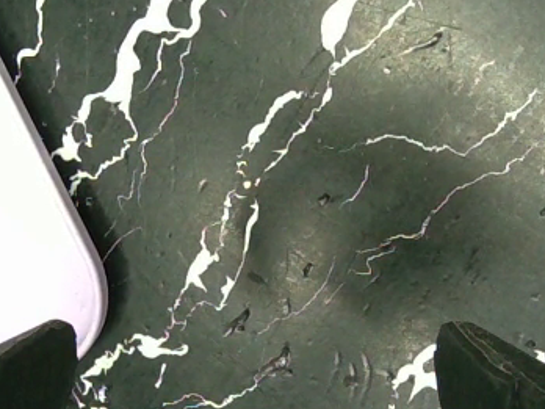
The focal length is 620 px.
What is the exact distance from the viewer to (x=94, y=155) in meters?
0.230

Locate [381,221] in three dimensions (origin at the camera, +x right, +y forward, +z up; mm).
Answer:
(38, 212, -6)

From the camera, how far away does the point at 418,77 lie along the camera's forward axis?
0.664ft

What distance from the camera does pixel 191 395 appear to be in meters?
0.237

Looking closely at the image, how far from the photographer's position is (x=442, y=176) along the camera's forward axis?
8.08 inches

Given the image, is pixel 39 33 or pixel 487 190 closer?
pixel 487 190

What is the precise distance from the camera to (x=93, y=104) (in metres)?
0.227

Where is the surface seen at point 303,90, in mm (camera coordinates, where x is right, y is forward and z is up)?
(10, 211, 38)

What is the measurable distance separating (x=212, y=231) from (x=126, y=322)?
0.052 meters

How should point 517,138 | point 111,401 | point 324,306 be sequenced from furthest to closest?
point 111,401
point 324,306
point 517,138

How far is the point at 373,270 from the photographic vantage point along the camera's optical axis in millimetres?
215

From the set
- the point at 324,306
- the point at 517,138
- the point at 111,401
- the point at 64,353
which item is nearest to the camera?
the point at 64,353

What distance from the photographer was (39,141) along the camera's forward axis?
0.226 meters

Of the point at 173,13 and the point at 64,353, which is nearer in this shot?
the point at 64,353

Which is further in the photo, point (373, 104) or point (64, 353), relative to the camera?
point (373, 104)

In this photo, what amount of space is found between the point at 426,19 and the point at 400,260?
79 millimetres

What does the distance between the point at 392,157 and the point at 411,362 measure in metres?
0.074

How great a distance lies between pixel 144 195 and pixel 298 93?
6.7cm

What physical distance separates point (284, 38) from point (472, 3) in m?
0.060

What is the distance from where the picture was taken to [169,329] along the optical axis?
235 millimetres

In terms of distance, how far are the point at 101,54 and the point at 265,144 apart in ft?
0.219

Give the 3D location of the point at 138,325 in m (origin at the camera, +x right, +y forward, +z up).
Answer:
(-0.052, 0.237, -0.047)

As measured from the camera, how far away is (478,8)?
19.6 cm
